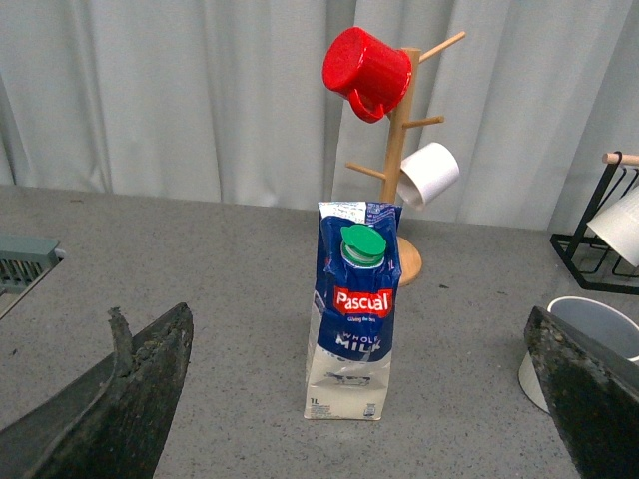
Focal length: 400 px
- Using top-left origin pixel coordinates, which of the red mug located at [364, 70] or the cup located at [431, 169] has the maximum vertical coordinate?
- The cup.
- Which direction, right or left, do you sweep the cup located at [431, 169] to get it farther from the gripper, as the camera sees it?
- Right.
